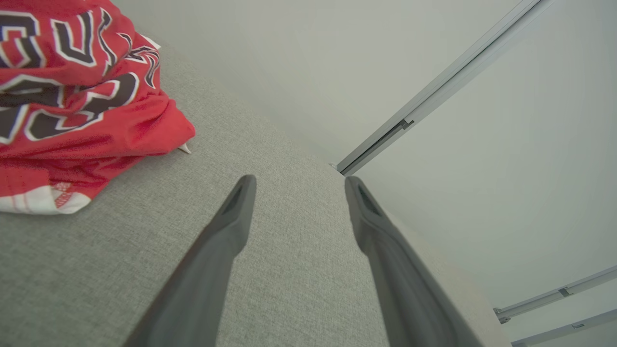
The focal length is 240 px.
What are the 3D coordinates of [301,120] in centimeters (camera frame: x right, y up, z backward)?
(-1.6, 14.4, -72.1)

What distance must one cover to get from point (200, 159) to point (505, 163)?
0.859m

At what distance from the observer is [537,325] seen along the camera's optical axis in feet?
3.596

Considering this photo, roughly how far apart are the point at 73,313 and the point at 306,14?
2.163 ft

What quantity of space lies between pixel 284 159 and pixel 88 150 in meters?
0.231

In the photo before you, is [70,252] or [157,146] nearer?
[70,252]

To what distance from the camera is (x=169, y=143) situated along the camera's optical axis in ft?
0.626

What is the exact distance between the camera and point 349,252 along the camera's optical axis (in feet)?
0.977

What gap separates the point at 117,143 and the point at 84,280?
0.084 metres

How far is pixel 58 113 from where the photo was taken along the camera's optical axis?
0.138 m

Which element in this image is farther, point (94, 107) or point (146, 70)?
point (146, 70)

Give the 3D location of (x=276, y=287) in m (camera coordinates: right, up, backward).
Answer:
(-0.026, -0.105, -0.204)

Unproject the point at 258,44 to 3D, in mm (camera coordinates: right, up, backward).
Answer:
(-130, 329, -625)

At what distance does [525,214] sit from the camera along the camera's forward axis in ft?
2.589

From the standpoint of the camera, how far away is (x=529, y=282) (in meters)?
0.958

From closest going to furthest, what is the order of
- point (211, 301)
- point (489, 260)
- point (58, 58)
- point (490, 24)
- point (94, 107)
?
point (211, 301) < point (58, 58) < point (94, 107) < point (490, 24) < point (489, 260)

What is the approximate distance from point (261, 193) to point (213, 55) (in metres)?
0.560

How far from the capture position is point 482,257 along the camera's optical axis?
91.7cm

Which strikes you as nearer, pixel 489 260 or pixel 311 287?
pixel 311 287

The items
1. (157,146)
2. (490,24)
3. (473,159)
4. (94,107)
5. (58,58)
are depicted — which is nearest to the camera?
(58,58)

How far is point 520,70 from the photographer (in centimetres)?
57.4

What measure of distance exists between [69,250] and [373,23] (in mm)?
665

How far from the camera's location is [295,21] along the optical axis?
58.6 cm
